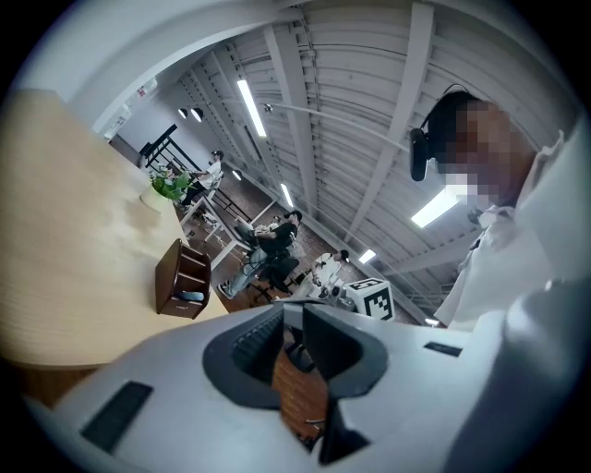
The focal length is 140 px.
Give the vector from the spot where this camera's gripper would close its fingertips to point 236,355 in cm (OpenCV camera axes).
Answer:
(-3.9, 1.0, -5.2)

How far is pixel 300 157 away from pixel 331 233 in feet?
8.353

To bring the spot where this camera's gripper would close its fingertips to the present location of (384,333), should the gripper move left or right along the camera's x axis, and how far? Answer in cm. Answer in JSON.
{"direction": "right", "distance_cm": 3.8}

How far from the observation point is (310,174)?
9.756 ft

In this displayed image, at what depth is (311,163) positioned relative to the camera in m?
2.724

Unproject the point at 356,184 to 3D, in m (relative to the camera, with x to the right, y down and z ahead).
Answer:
(1.156, -0.984, 2.419)

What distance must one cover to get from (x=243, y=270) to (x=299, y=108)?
234.8 cm

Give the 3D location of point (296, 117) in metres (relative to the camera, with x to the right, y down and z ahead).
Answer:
(0.018, -1.792, 1.730)

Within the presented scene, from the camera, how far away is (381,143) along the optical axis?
58.15 inches

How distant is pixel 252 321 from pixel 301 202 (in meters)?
4.462

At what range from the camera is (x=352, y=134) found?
1.681 m

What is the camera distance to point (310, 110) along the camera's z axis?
1.470m

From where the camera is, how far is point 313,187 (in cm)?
336.6

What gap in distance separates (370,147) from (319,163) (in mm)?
1211

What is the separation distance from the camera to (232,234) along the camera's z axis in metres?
1.528

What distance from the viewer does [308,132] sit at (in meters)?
2.093

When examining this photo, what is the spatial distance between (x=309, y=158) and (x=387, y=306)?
294.3cm

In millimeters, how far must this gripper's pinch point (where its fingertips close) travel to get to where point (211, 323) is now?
72

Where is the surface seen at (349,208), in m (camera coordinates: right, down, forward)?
(1.272, -0.662, 3.136)

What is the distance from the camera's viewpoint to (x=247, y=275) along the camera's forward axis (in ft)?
5.955

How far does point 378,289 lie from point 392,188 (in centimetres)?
248.1
